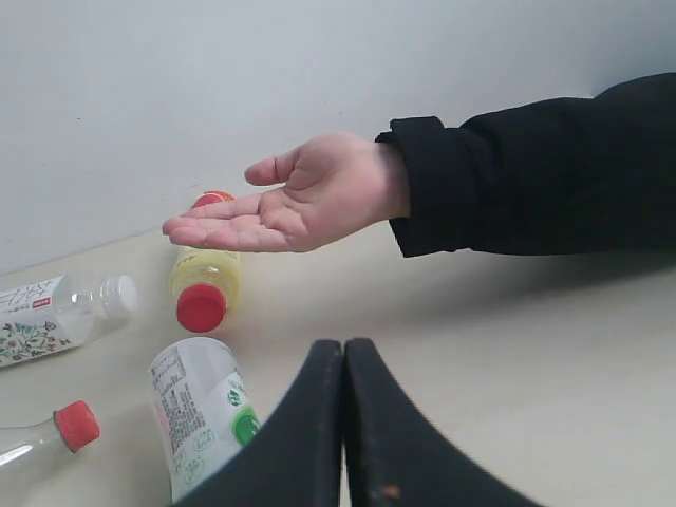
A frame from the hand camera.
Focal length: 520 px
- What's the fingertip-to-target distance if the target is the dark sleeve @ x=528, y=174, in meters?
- Looks like 0.239 meters.
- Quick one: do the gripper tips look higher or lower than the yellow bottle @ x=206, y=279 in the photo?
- In the photo, the gripper tips appear lower than the yellow bottle @ x=206, y=279.
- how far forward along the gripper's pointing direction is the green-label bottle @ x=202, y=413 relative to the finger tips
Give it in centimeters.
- Around 15.0 centimeters to go.
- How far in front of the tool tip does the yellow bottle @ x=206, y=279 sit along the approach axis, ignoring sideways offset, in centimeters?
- Around 32.2 centimeters to go.
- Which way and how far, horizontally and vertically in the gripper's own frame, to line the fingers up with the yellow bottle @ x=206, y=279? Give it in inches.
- Shift 4.5 inches left and 5.0 inches down.
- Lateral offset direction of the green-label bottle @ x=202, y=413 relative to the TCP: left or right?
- The answer is left.
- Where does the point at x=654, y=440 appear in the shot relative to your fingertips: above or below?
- The point at x=654, y=440 appears below the fingertips in the shot.
